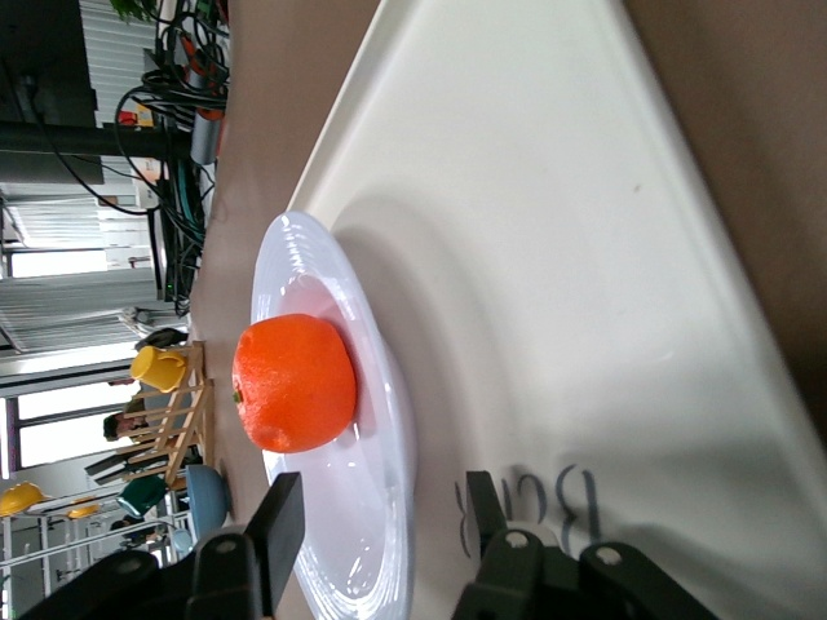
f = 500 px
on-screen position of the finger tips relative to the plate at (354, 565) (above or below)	above
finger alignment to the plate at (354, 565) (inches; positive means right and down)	(-1, 3)
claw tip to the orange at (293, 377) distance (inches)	4
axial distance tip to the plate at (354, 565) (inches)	3
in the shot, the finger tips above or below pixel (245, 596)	above
